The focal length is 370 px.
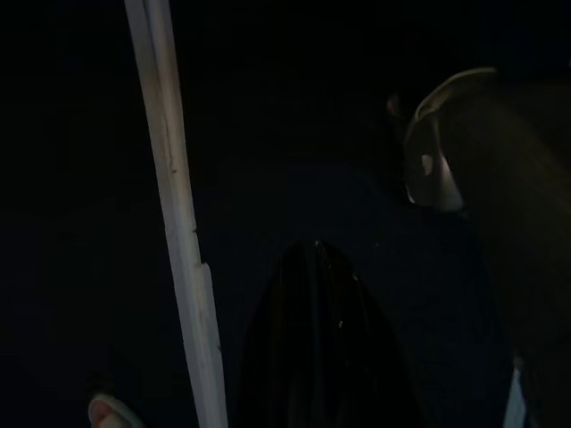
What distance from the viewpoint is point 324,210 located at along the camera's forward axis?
2.001ft

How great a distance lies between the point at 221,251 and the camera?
66.0 cm

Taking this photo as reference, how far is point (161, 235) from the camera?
0.672m

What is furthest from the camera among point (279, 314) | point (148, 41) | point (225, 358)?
point (225, 358)

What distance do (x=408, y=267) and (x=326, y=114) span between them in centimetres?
29.4

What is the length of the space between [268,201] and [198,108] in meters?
0.190

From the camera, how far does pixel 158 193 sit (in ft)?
2.090

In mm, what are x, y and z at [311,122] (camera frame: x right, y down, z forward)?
(36, -141, 568)

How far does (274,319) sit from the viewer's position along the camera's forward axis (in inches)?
2.99

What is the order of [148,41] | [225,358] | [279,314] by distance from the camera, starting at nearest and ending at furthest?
[279,314] < [148,41] < [225,358]

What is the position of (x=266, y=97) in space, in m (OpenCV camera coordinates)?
(-0.035, -0.179, 0.565)

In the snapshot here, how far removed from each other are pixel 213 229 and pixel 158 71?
0.275 metres

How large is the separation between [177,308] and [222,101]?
0.419 metres

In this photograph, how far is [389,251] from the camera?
622mm

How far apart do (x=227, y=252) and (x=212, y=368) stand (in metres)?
0.291

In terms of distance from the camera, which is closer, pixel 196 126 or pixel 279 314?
pixel 279 314

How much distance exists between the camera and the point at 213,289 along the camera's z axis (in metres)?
0.703

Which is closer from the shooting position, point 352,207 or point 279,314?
point 279,314

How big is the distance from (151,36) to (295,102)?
24.3 cm

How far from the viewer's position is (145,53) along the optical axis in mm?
563

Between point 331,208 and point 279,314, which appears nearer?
point 279,314

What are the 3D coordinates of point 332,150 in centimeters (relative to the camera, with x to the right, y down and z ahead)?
(6.9, -9.9, 57.8)

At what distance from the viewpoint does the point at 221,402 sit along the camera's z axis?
2.668ft
